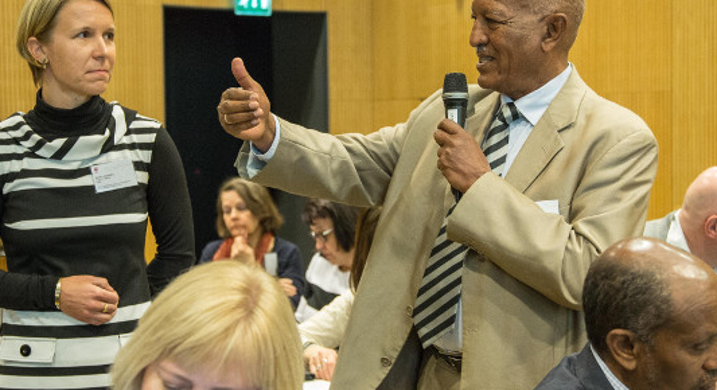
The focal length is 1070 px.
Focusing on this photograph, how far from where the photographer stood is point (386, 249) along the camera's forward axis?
230 centimetres

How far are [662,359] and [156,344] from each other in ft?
2.77

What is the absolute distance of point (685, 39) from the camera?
6.95 metres

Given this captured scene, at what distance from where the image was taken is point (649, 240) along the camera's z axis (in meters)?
1.82

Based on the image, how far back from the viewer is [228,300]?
145cm

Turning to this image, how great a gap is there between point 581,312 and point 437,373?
1.10 feet

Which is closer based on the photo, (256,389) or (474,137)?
(256,389)

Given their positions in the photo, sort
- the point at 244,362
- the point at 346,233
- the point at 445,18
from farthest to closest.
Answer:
the point at 445,18
the point at 346,233
the point at 244,362

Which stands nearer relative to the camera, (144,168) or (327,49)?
(144,168)

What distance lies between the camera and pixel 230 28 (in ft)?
31.6

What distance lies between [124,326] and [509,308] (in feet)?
2.80

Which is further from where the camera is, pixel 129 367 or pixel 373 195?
pixel 373 195

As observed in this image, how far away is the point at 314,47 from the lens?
375 inches

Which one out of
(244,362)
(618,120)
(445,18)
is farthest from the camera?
(445,18)

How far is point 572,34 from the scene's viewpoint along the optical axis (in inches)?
89.6

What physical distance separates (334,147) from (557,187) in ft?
1.66

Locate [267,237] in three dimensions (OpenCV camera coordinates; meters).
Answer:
(-0.49, 0.23, 5.74)

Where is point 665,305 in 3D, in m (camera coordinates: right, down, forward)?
(0.51, 0.18, 1.75)

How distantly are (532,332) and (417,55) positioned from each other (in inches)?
276

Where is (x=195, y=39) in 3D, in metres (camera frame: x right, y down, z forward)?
(-1.44, -1.37, 9.50)

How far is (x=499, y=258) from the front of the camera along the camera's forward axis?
207cm

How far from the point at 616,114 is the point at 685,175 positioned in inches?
198

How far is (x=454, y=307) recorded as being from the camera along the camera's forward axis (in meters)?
2.22
